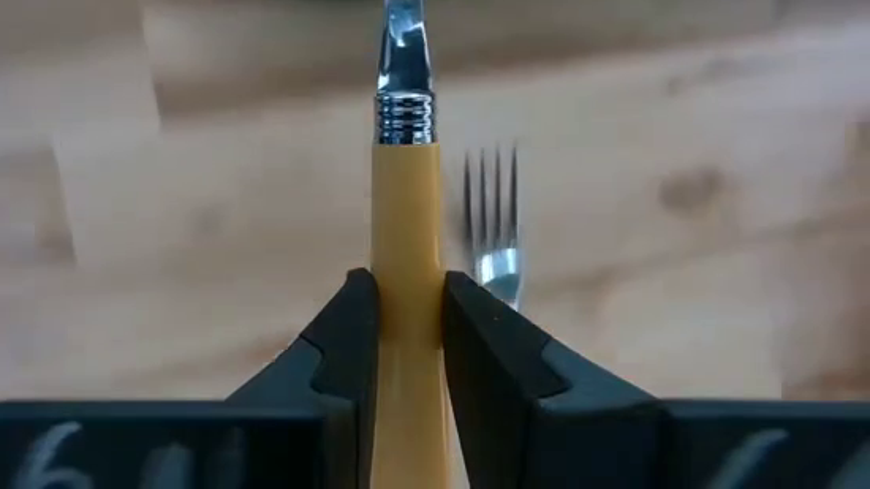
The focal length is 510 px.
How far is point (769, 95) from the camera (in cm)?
24.2
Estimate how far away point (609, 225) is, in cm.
23.2
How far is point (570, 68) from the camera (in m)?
0.224
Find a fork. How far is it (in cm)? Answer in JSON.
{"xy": [492, 225], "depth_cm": 22.2}
